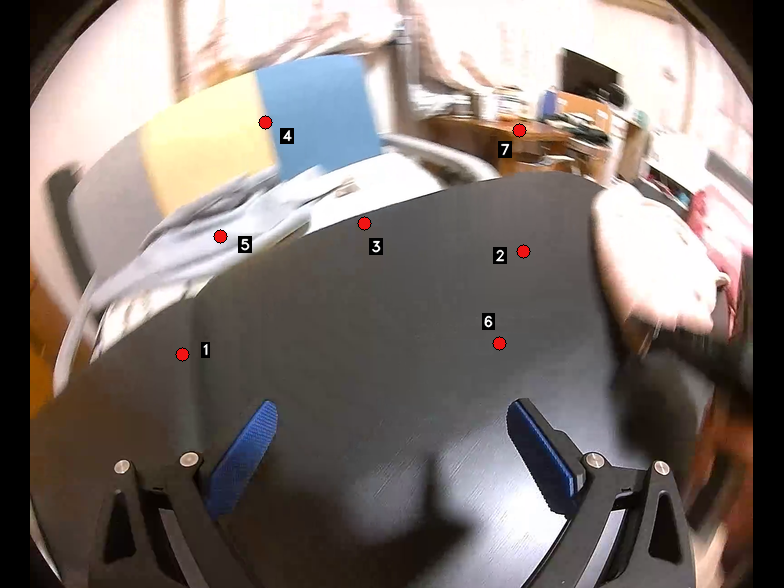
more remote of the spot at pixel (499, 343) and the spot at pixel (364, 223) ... spot at pixel (364, 223)
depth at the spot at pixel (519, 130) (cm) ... 76.7
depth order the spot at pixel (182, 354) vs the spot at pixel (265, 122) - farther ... spot at pixel (265, 122)
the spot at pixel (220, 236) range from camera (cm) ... 54.3
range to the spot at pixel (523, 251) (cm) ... 30.6
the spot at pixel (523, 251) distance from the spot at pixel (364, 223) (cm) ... 21.8
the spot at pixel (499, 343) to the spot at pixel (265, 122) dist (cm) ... 84.2
